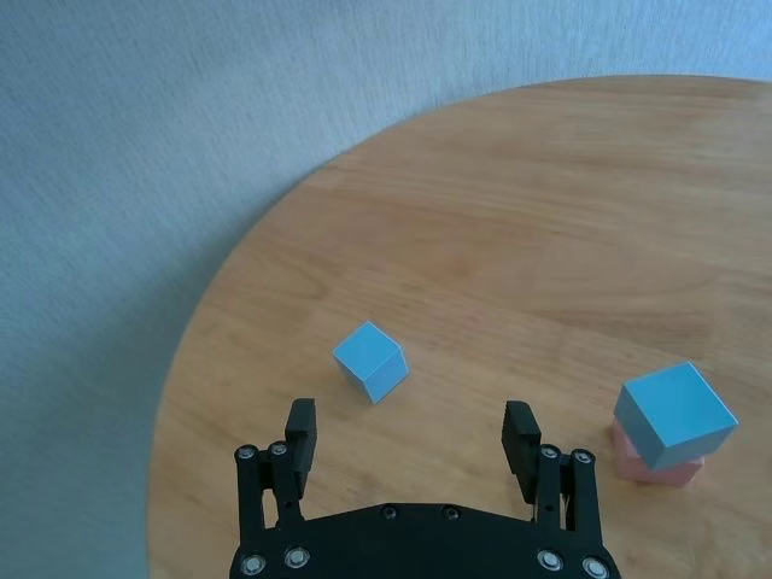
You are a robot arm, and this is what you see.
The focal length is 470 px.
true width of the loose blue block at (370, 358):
1.7 inches
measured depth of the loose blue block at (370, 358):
10.8 inches
